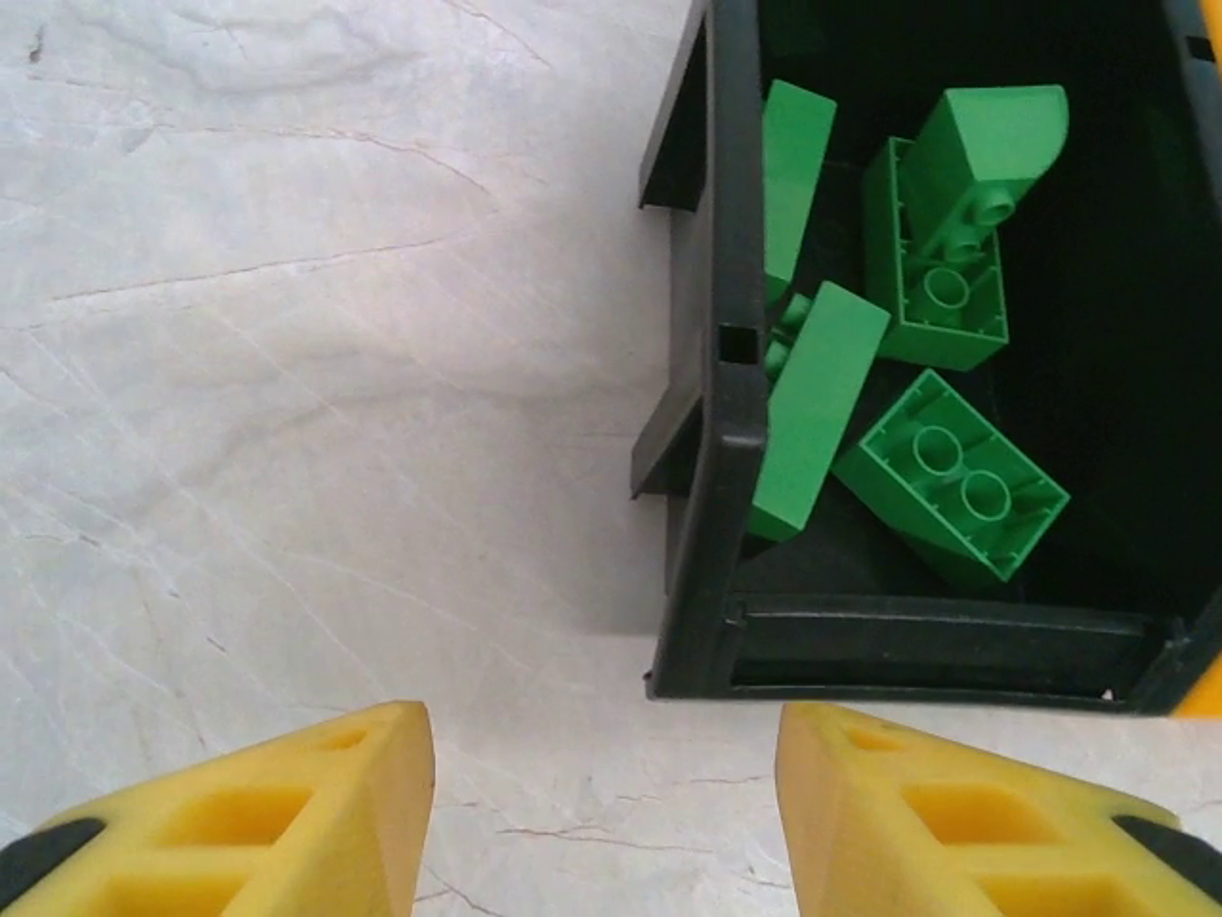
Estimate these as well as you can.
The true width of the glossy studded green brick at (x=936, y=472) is 47 mm.
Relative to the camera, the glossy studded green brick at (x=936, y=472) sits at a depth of 183 mm.
